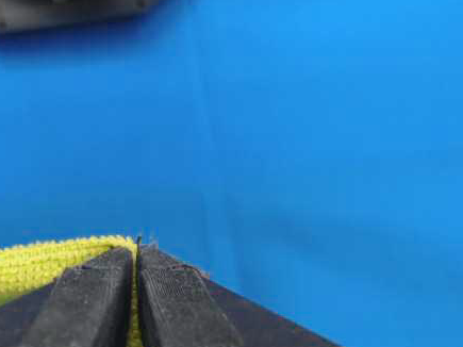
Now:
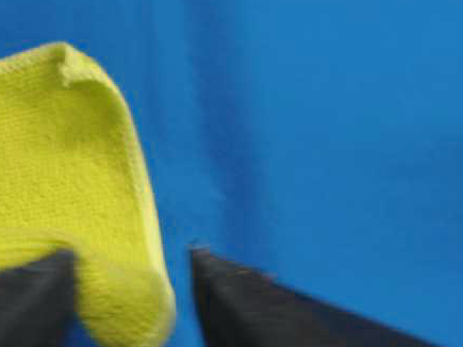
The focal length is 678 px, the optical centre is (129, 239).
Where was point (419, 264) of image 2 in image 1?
out of view
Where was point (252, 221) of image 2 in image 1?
out of view
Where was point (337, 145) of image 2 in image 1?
out of view
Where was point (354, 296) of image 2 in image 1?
out of view
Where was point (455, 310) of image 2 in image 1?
out of view
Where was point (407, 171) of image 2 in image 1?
out of view
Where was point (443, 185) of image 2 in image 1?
out of view
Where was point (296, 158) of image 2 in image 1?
out of view
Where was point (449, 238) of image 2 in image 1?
out of view
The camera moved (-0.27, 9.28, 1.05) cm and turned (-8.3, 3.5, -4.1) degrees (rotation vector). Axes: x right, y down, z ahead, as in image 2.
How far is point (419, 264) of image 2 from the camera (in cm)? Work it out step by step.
Match in image 1: out of view, so can't triangulate
Depth by eye: about 20.3 cm
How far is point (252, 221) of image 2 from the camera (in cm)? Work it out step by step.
Match in image 1: out of view, so can't triangulate
Depth by eye: about 20.8 cm
